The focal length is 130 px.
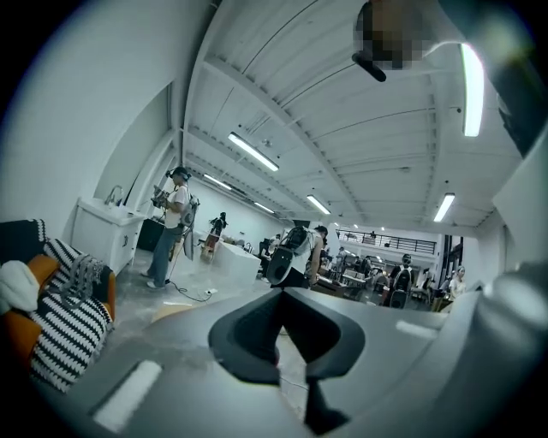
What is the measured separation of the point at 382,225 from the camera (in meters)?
3.29

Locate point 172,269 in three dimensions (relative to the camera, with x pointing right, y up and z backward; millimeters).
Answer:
(-1856, -798, -1839)

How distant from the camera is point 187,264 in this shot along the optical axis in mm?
2351

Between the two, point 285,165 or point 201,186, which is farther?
point 201,186

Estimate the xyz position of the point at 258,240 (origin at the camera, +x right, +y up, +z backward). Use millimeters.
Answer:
(-730, -632, -4736)

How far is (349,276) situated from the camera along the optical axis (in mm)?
3497

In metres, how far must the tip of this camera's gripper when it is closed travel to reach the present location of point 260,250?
3.54

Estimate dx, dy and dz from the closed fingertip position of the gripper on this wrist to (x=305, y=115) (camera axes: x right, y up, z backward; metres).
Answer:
(0.362, 1.528, -1.310)

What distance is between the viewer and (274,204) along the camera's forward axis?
496.9 centimetres

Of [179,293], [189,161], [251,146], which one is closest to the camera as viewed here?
[179,293]

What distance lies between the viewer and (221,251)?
3.19m

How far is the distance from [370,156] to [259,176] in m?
2.63

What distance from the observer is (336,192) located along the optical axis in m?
3.08

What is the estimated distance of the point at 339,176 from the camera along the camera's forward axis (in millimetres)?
2511

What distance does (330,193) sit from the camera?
10.709 ft

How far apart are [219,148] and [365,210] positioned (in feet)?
14.06

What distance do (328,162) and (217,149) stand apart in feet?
8.10

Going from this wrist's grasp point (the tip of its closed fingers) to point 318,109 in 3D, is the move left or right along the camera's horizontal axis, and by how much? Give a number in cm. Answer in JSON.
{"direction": "right", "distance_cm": 52.3}

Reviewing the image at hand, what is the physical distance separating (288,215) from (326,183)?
7.161 ft

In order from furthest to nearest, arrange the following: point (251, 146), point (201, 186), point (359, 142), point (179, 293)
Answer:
1. point (201, 186)
2. point (251, 146)
3. point (359, 142)
4. point (179, 293)

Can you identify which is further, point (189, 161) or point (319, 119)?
point (189, 161)

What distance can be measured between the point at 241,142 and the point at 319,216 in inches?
138.98

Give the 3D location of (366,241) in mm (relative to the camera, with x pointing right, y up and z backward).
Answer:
(3246, -649, -4153)

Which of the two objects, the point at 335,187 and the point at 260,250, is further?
the point at 260,250

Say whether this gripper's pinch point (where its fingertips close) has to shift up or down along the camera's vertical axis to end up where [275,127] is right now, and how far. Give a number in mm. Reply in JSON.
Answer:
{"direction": "up", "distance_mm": 1649}

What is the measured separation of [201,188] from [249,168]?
2.17m

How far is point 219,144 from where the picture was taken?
2.62 metres
